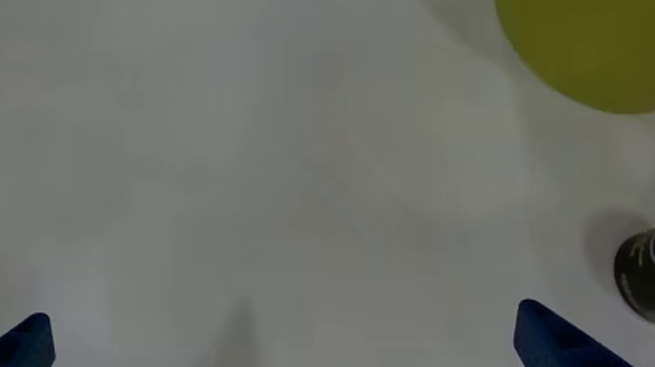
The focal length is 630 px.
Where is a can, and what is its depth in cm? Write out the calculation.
Pixel: (647, 273)
Edges: (642, 233), (642, 318)
Size in pixels = 318 - 233 = 85 px
Real size ≈ 4.7 cm
Depth = focal length × real size / size in pixels = 630 × 4.7 / 85 = 34.8 cm
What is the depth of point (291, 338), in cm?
31.2
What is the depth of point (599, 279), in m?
0.35
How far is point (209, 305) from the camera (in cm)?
30.9
